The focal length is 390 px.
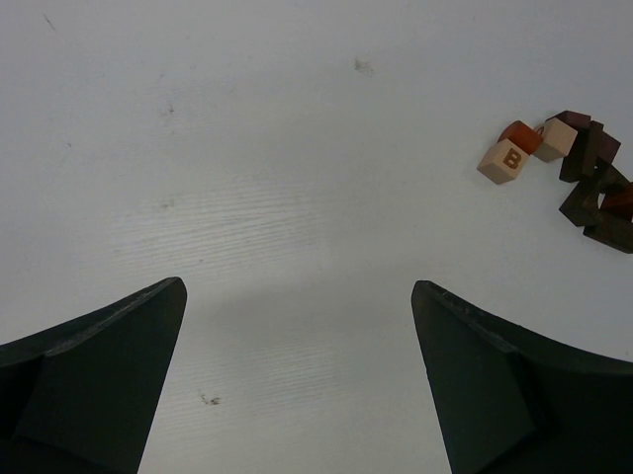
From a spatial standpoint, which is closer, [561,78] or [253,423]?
[253,423]

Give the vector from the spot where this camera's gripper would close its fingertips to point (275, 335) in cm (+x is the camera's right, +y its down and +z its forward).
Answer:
(-2.9, 7.0, 21.4)

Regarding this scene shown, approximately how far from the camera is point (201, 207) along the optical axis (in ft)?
1.182

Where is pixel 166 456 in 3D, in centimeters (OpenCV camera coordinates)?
(-13.1, 19.3, 34.5)

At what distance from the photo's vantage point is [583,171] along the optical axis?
15.24 inches

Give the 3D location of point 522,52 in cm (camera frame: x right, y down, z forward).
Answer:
(22.9, -20.7, 41.6)

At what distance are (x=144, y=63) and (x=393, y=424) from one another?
41.9cm

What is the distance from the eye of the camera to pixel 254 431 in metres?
0.357

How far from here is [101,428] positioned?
0.092 metres

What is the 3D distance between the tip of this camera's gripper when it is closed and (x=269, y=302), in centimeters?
22.1

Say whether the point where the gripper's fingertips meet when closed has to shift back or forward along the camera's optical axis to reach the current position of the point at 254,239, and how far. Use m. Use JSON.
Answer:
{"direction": "forward", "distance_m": 0.216}

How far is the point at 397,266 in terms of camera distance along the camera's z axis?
15.10 inches

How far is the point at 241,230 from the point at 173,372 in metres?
0.144

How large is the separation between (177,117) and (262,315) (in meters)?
0.203

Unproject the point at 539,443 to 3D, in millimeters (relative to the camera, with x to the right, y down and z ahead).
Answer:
(40, 36, 68)

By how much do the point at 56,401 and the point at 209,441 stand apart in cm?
31.6

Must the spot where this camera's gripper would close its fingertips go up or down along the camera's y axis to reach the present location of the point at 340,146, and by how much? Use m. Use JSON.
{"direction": "up", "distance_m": 0.112}

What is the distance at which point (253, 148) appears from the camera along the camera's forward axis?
37.0 cm

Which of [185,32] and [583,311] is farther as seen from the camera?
[583,311]

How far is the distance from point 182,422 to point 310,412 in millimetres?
117

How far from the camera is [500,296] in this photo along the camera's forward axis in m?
0.398

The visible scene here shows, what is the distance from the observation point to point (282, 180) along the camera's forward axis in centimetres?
37.2

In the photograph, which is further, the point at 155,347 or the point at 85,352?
the point at 155,347

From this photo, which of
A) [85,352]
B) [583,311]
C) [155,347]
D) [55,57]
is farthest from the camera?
[583,311]

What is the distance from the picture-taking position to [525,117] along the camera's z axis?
0.413 meters

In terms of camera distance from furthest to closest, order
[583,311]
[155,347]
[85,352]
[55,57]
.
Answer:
[583,311] > [55,57] > [155,347] > [85,352]

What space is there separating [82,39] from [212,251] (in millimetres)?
230
